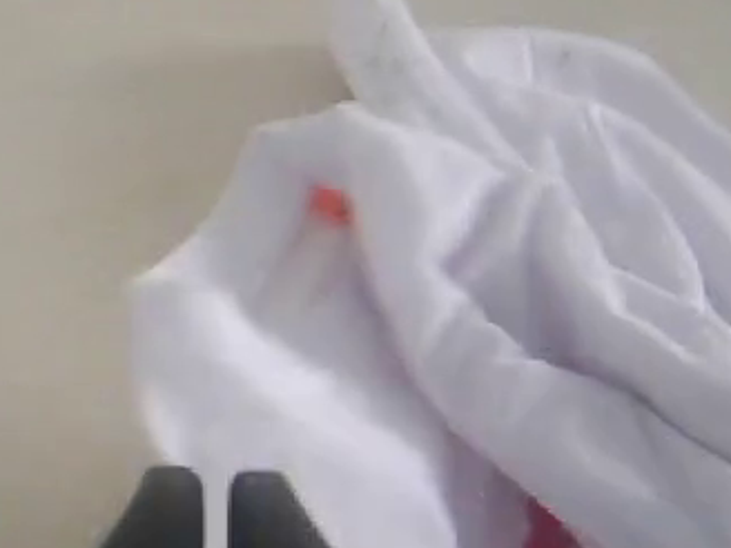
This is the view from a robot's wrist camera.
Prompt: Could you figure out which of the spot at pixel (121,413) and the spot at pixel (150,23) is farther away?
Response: the spot at pixel (150,23)

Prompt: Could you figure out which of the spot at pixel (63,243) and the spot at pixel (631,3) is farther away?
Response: the spot at pixel (631,3)

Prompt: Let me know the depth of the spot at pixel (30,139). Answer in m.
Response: 0.456 meters

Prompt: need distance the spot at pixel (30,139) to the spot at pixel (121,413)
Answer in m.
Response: 0.132 meters

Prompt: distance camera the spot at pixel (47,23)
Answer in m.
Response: 0.487 meters

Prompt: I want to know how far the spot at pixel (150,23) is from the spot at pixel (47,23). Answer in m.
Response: 0.046 meters

